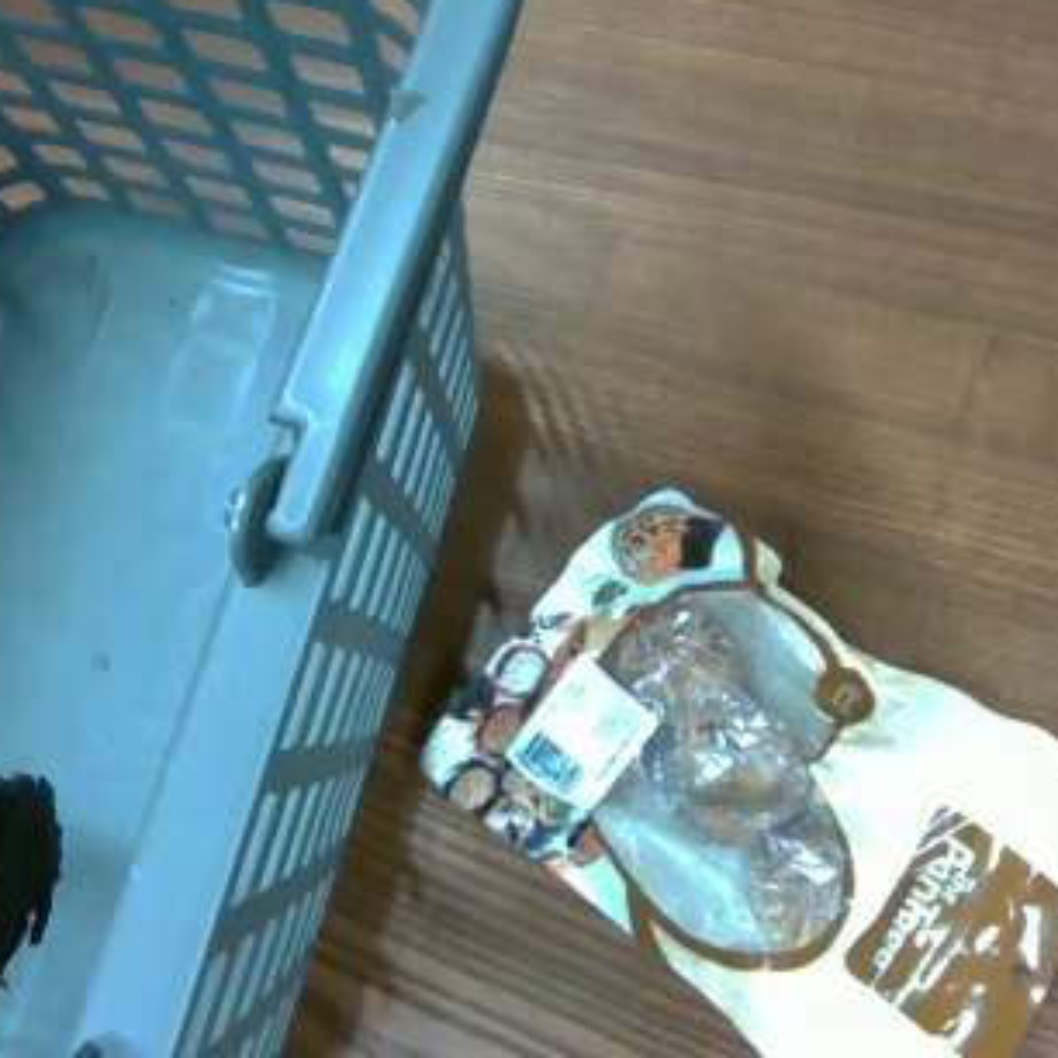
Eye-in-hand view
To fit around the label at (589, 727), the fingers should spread 40 mm.
